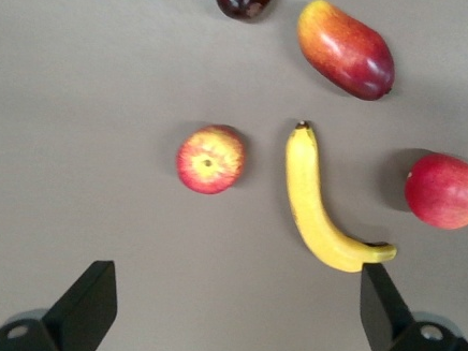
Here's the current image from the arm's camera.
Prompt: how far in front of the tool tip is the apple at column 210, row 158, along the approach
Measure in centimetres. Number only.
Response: 26.9

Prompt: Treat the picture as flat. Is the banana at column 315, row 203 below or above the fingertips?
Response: above

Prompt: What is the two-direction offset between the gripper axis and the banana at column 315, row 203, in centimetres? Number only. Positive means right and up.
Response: [6.6, -4.8]

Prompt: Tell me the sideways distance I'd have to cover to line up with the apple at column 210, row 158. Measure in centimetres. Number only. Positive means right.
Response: -4.5

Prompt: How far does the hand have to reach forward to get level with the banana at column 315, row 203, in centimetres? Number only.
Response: 29.3

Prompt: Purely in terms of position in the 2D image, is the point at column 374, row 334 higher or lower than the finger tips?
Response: lower

